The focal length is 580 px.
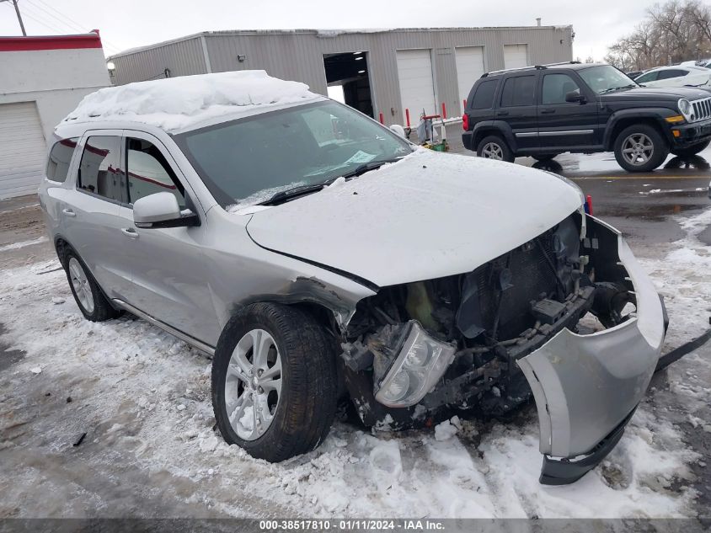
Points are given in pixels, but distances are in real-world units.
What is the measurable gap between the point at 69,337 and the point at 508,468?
4.23 m

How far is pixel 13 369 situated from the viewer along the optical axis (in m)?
4.82

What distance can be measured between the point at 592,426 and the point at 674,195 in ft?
21.5

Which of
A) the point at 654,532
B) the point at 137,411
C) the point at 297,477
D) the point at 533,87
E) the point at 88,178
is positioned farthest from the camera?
the point at 533,87

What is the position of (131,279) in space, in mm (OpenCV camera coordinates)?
(-1645, 93, 4267)

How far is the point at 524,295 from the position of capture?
9.65 feet

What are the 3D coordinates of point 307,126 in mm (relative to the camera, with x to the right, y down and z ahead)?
(-337, -973, 4035)

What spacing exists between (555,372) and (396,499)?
3.08 ft

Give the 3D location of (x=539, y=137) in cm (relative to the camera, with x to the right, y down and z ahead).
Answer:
(333, -233, 1050)

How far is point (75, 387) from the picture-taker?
4.29 m

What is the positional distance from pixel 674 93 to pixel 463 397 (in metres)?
8.64

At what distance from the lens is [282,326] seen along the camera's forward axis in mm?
2803

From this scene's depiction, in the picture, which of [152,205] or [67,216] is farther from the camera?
[67,216]

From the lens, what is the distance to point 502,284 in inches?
108

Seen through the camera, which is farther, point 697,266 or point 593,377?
point 697,266

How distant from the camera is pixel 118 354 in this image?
473 centimetres

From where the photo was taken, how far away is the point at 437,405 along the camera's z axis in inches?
105

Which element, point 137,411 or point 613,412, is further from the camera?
point 137,411

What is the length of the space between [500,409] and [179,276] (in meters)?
2.06

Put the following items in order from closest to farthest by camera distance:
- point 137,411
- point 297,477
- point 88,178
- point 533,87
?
point 297,477
point 137,411
point 88,178
point 533,87

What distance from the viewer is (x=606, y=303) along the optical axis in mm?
3290

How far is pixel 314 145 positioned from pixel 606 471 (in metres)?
2.59

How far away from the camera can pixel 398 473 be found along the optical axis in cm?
279
